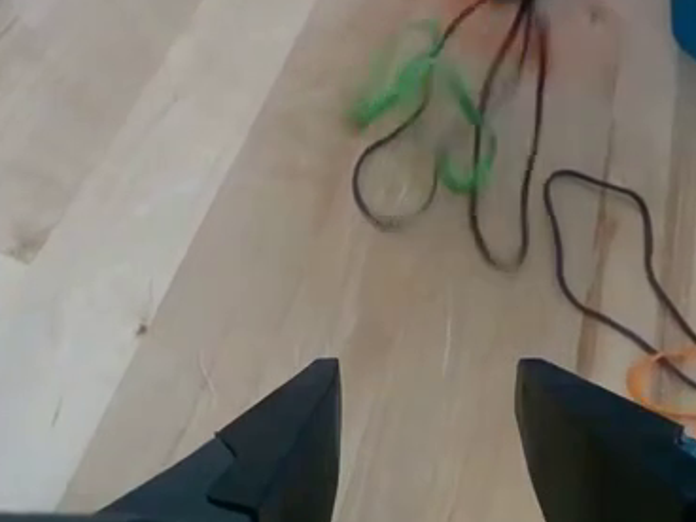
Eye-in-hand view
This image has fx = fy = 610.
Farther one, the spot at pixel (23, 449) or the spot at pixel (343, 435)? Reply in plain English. Looks like the spot at pixel (343, 435).
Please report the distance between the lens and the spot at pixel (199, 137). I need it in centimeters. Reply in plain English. Close to 26.8 centimetres.
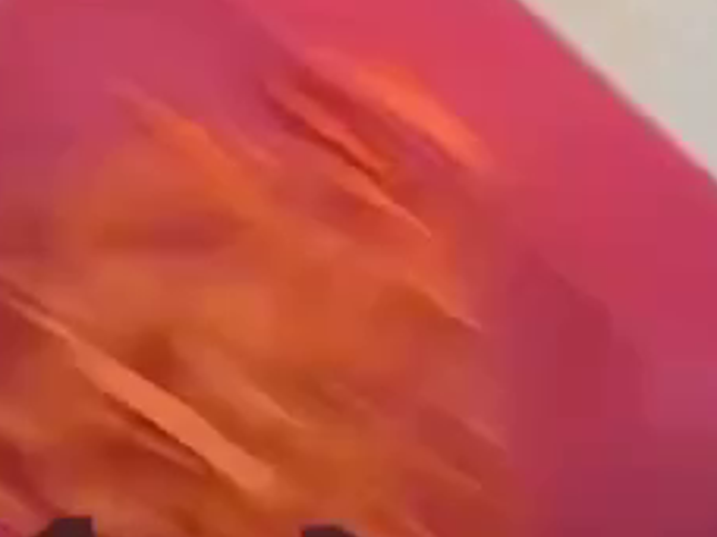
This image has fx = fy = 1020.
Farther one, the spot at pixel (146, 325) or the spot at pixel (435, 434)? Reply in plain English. Looks like the spot at pixel (435, 434).
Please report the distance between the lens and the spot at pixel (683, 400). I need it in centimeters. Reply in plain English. Close to 25.9 centimetres.
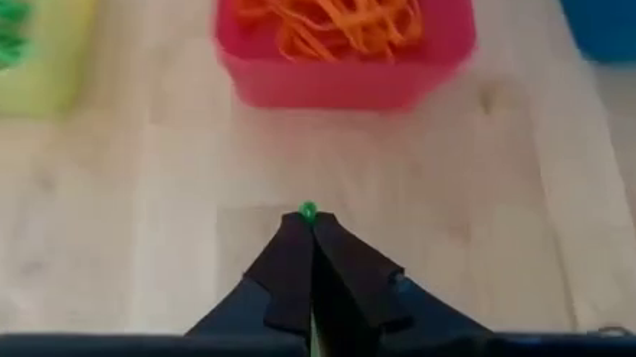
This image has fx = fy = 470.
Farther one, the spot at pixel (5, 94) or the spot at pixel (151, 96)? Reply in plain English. Looks like the spot at pixel (151, 96).
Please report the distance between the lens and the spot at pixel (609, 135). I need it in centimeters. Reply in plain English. Close to 29.6 centimetres.
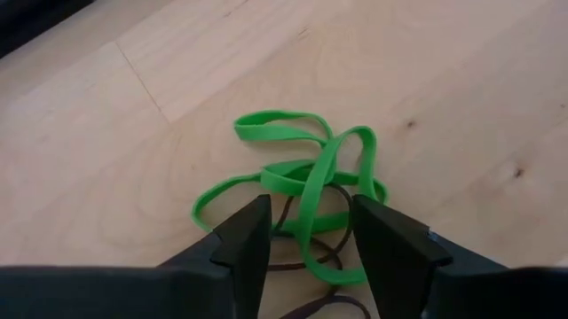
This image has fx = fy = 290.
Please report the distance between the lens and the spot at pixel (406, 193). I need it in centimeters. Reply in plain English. Close to 12.1 centimetres.
